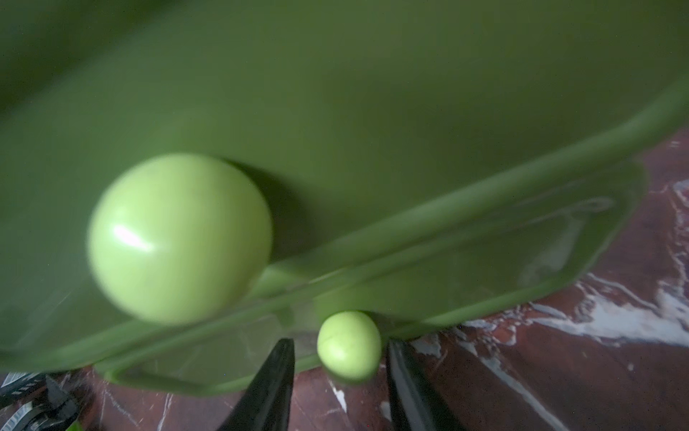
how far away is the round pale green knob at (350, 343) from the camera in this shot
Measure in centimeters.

approximately 8.3cm

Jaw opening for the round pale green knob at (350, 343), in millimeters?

approximately 23mm

